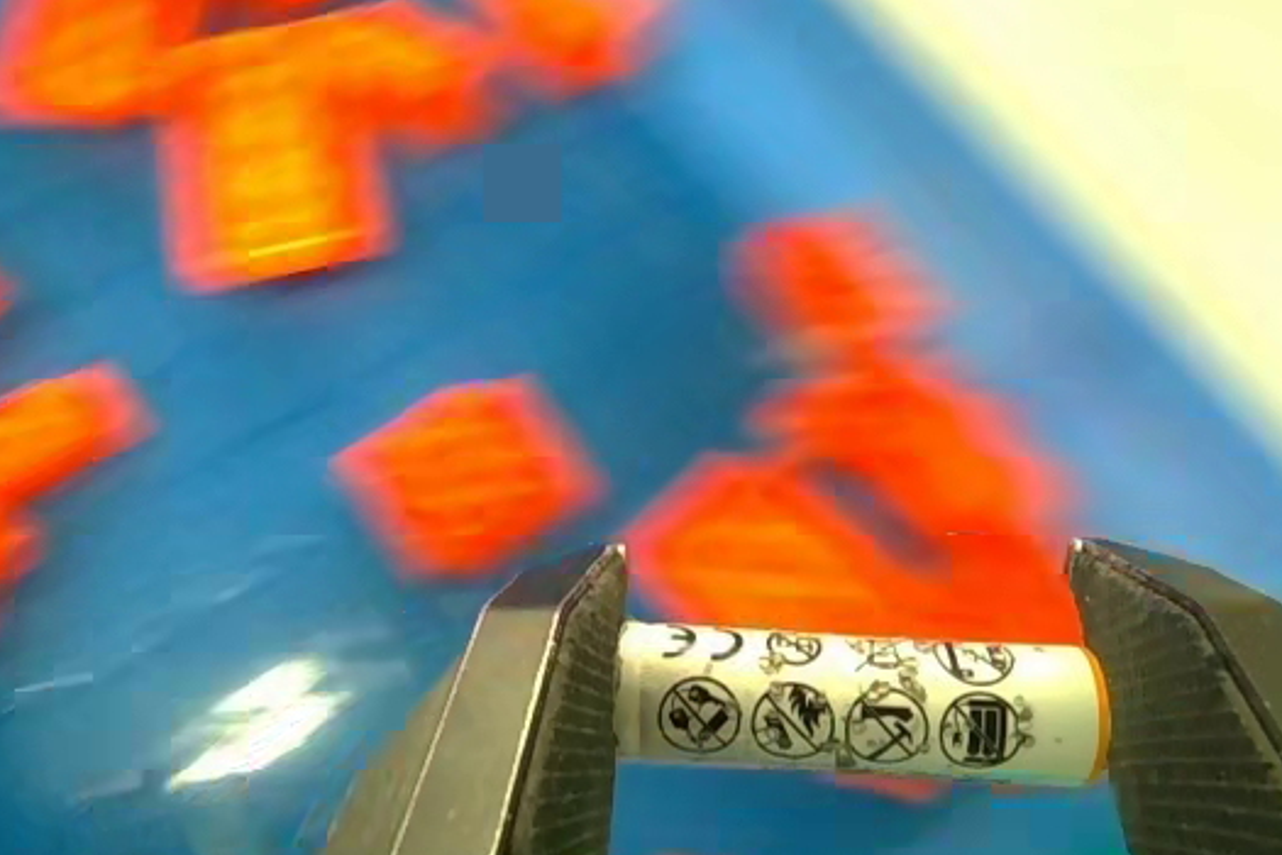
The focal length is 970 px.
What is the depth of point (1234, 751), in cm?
6.9
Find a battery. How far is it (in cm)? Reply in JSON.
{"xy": [709, 692], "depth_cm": 9.3}
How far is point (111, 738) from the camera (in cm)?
17.0
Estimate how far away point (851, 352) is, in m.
0.194
